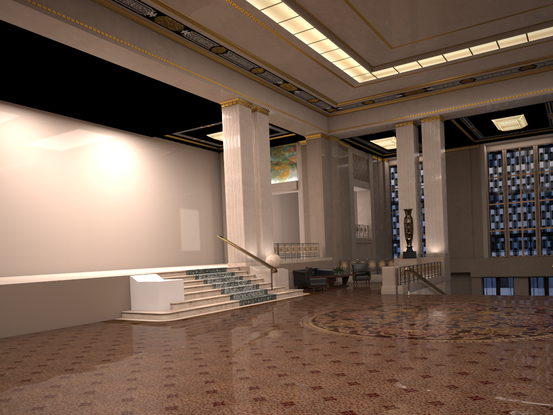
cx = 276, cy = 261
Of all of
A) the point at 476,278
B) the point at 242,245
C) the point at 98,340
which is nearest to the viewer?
the point at 98,340

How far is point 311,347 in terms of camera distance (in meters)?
6.58

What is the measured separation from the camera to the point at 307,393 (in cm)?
444

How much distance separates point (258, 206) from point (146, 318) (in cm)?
694

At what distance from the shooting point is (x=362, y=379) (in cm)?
484

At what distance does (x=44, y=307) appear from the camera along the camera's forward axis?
9.34m

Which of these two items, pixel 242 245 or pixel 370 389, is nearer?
pixel 370 389

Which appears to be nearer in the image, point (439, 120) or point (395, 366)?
point (395, 366)

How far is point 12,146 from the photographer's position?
48.4 ft

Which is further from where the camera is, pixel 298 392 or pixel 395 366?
pixel 395 366

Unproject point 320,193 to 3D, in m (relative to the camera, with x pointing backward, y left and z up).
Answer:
(-20.21, -1.87, 2.90)

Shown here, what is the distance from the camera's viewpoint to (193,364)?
5.85 m

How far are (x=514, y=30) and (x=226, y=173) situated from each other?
31.1ft

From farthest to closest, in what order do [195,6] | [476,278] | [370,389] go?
[476,278] > [195,6] > [370,389]

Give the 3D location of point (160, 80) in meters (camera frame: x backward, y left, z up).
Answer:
(-13.45, 3.27, 5.12)

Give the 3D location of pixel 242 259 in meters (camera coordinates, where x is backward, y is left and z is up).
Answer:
(-15.40, 1.09, 0.10)

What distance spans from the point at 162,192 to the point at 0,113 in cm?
683

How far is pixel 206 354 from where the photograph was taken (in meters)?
6.44

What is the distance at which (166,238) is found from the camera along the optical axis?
20.2 meters

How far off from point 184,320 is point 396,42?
34.0 feet

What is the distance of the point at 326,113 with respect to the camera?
66.5ft

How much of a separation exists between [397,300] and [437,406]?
28.1 feet

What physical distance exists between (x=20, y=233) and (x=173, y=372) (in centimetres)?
1182
